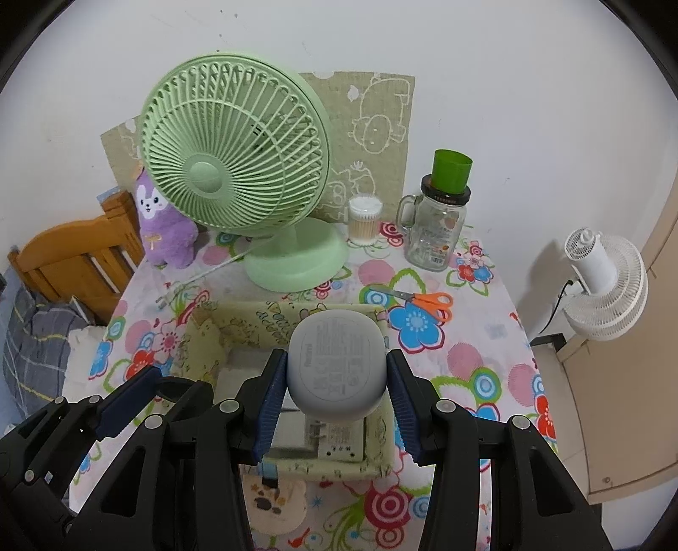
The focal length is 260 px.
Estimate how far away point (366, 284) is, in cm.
39.2
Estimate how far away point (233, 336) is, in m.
0.286
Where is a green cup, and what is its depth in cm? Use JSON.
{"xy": [451, 172], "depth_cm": 28.4}
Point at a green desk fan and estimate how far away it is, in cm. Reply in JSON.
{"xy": [237, 157], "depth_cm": 18.5}
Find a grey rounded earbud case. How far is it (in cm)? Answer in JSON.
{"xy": [337, 365], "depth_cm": 10.7}
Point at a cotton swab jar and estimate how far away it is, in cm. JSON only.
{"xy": [365, 218], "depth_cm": 40.5}
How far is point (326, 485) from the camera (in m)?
0.216
